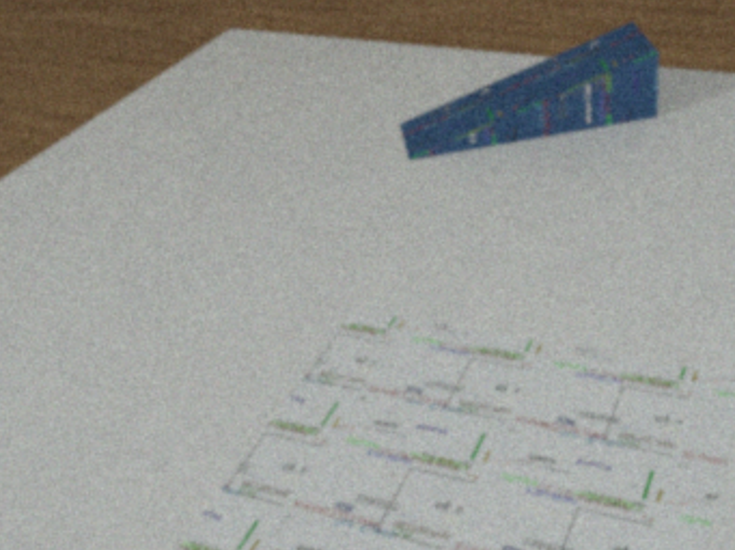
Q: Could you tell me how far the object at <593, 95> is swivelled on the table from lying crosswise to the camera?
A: 5°
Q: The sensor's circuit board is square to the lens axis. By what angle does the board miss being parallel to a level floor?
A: 55°
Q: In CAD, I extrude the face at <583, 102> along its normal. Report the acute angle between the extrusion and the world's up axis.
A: 90°
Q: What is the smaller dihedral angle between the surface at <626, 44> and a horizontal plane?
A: 15°
